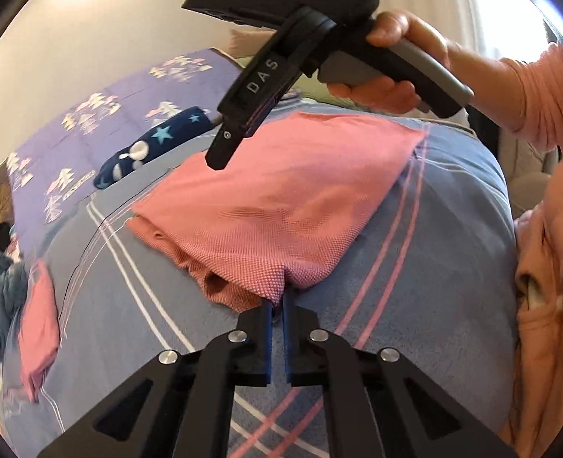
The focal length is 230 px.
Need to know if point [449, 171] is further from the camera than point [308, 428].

yes

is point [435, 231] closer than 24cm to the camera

yes

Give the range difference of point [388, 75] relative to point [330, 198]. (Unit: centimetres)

about -6.1cm

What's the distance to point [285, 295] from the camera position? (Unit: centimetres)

about 11.0cm

